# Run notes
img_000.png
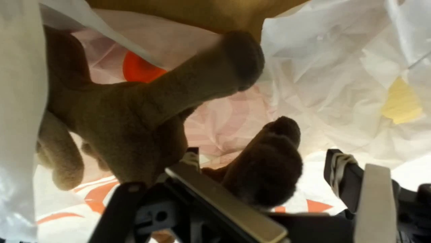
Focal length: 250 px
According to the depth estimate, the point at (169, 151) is 14.5 cm from the camera.
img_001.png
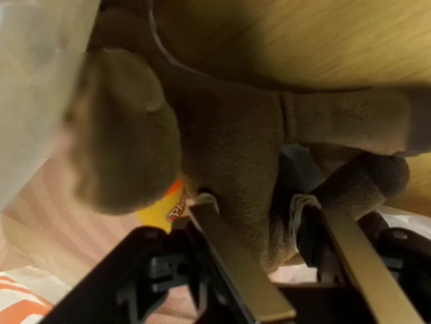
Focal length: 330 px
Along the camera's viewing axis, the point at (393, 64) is 15.3 cm out.
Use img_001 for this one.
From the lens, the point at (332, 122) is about 16.1 cm away.
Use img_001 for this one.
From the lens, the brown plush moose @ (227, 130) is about 15.6 cm away.
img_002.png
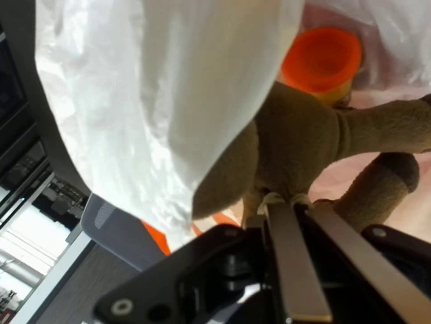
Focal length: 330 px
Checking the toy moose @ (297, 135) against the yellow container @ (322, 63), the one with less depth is the toy moose.
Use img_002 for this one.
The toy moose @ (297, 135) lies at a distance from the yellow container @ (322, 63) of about 9.1 cm.
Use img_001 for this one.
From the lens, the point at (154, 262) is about 10.3 cm away.
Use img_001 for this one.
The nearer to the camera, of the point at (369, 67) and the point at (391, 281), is the point at (391, 281).
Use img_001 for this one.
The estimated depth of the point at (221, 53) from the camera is 17.5 cm.
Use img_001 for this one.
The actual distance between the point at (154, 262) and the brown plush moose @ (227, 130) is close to 7.5 cm.
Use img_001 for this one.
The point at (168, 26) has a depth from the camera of 17.5 cm.
